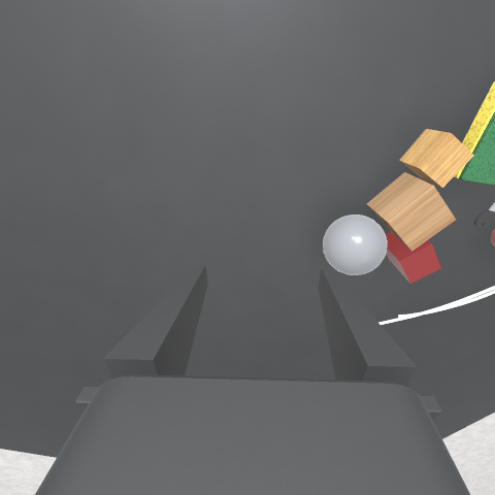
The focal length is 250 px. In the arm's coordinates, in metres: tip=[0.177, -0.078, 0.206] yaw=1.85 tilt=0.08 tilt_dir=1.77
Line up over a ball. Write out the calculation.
Ball: at (355, 244)
Going straight down, the gripper lands at: (255, 200)
Gap right in the image ≈ 0.095 m
Gap up in the image ≈ -0.023 m
Image right, in the arm's axes = (cos(yaw), sin(yaw)) = (cos(1.85), sin(1.85)) = (-0.276, 0.961)
Image up, in the arm's axes = (-sin(yaw), cos(yaw)) = (-0.961, -0.276)
Move = gap right * image right + gap up * image up = 0.095 * (-0.276, 0.961) + (-0.023) * (-0.961, -0.276) = (-0.004, 0.098) m
New position = tip + move = (0.177, -0.078) + (-0.004, 0.098) = (0.173, 0.020) m
Distance to move = sqrt((-0.004)^2 + 0.098^2) = 0.098 m
Lined up already (within 0.02 m)? 0.098 >= 0.02, so no
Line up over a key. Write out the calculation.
Key: at (489, 213)
Going straight down, the gripper lands at: (255, 200)
Gap right in the image ≈ 0.283 m
Gap up in the image ≈ -0.016 m
Image right, in the arm's axes = (cos(yaw), sin(yaw)) = (cos(1.85), sin(1.85)) = (-0.276, 0.961)
Image up, in the arm's axes = (-sin(yaw), cos(yaw)) = (-0.961, -0.276)
Move = gap right * image right + gap up * image up = 0.283 * (-0.276, 0.961) + (-0.016) * (-0.961, -0.276) = (-0.063, 0.276) m
New position = tip + move = (0.177, -0.078) + (-0.063, 0.276) = (0.114, 0.198) m
Distance to move = sqrt((-0.063)^2 + 0.276^2) = 0.283 m
Lined up already (within 0.02 m)? 0.283 >= 0.02, so no
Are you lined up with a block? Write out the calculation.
Block: at (411, 210)
Going straight down, the gripper lands at: (255, 200)
Gap right in the image ≈ 0.149 m
Gap up in the image ≈ 0.008 m, after correcting for the viewing angle (in raw pixels, the point is below the landing spot)
Image right, in the arm's axes = (cos(yaw), sin(yaw)) = (cos(1.85), sin(1.85)) = (-0.276, 0.961)
Image up, in the arm's axes = (-sin(yaw), cos(yaw)) = (-0.961, -0.276)
Move = gap right * image right + gap up * image up = 0.149 * (-0.276, 0.961) + 0.008 * (-0.961, -0.276) = (-0.049, 0.141) m
New position = tip + move = (0.177, -0.078) + (-0.049, 0.141) = (0.128, 0.063) m
Distance to move = sqrt((-0.049)^2 + 0.141^2) = 0.149 m
Lined up (within 0.02 m)? 0.149 >= 0.02, so no
